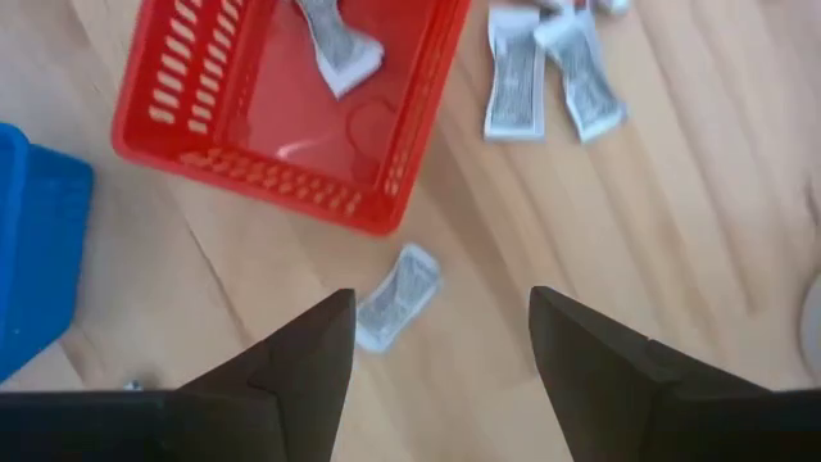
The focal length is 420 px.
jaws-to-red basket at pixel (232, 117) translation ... left by 99 mm; up by 37 mm; forward by 118 mm
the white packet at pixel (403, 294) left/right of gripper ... left
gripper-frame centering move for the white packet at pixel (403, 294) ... left by 13 mm; down by 51 mm
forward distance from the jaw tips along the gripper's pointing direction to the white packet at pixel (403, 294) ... 97 mm
